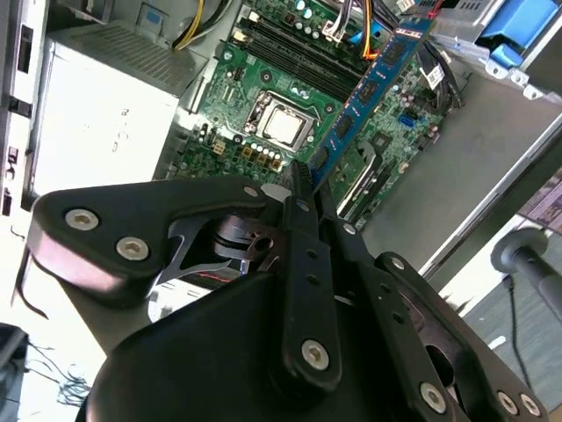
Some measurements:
farther from lens, the point at (x=49, y=143) or the point at (x=512, y=387)	point at (x=49, y=143)
depth of the point at (x=335, y=360) (centimeters)	6.7
depth at the point at (x=277, y=40) (centimeters)	32.9
camera-nearest of the point at (x=456, y=71) and the point at (x=417, y=360)	point at (x=417, y=360)
viewer distance to the point at (x=386, y=63) (centimeters)	14.8
d(the point at (x=49, y=143), the point at (x=417, y=360)) (centimeters)	25.7
